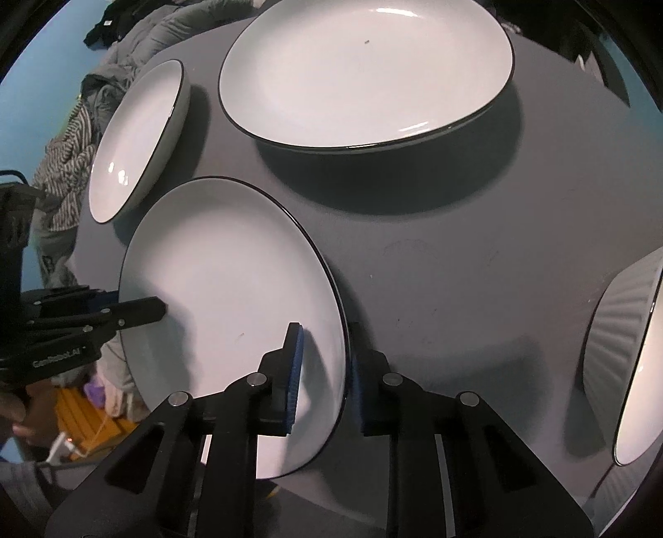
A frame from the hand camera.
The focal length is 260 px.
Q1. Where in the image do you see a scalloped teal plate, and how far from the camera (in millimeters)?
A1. Not in the image.

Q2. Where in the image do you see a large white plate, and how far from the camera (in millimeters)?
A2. <364, 70>, 115 mm

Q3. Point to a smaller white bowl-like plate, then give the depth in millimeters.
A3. <137, 140>, 198 mm

